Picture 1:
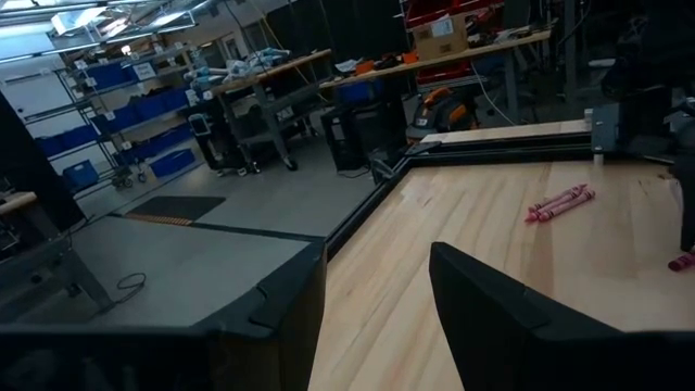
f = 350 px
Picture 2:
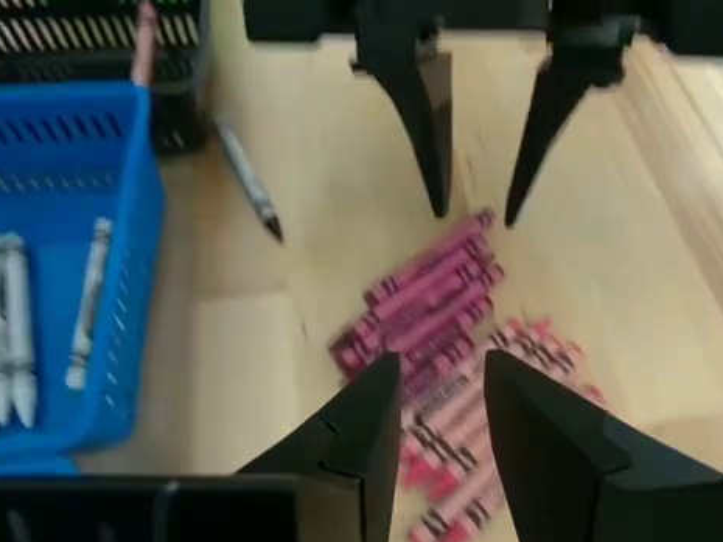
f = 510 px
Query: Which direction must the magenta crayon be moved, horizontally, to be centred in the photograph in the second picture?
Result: Left
